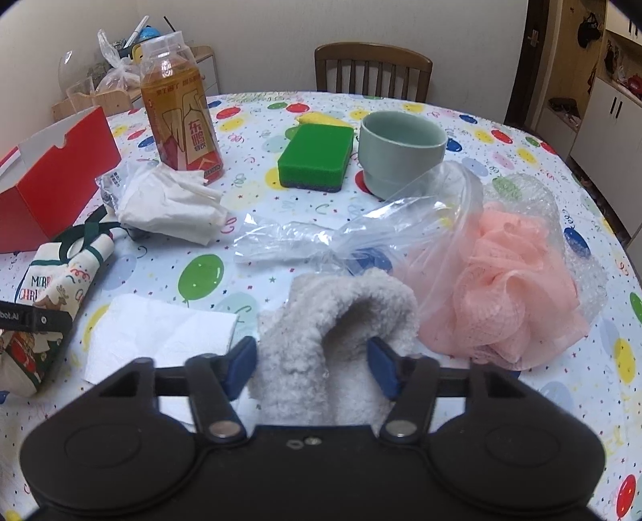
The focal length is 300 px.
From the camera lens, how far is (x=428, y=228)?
0.19 meters

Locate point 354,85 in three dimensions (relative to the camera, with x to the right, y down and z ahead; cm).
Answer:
(16.1, -76.8, 104.2)

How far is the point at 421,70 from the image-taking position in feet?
2.87

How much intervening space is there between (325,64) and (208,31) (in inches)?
20.75

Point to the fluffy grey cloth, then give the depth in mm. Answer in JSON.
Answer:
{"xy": [333, 321], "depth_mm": 122}

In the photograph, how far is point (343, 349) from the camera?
0.14 metres

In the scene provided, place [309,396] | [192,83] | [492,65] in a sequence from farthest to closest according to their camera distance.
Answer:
1. [492,65]
2. [192,83]
3. [309,396]

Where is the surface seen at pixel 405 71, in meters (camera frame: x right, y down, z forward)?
(0.354, -0.789, 0.940)

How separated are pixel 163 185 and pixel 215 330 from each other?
0.15 metres

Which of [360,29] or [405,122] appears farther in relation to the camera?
[360,29]

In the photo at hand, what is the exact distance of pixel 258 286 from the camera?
236 mm

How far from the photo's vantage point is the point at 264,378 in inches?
4.94

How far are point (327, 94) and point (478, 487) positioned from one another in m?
0.62

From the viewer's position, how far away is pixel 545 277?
0.469 ft

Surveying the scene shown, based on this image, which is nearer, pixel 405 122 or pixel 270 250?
pixel 270 250

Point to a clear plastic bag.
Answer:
[361,233]

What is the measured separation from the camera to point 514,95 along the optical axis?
2.03m

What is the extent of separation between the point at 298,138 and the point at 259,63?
39.55 inches

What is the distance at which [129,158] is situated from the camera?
0.41 metres
